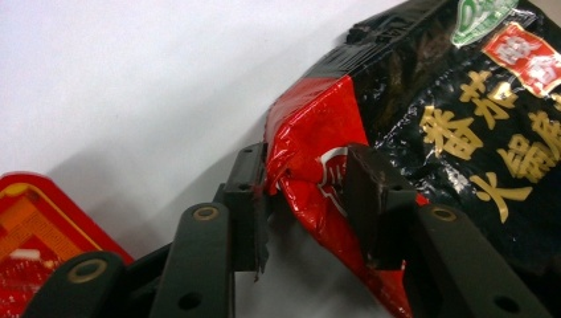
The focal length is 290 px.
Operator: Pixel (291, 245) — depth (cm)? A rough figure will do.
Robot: Approx. 11 cm
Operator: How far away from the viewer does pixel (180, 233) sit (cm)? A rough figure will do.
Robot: Approx. 6 cm
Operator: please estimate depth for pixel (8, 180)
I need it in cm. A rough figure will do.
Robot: Approx. 8 cm
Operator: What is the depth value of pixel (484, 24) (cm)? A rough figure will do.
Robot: Approx. 12 cm
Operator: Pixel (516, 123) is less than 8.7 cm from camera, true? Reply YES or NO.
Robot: NO
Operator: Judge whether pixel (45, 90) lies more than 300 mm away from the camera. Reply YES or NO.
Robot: NO
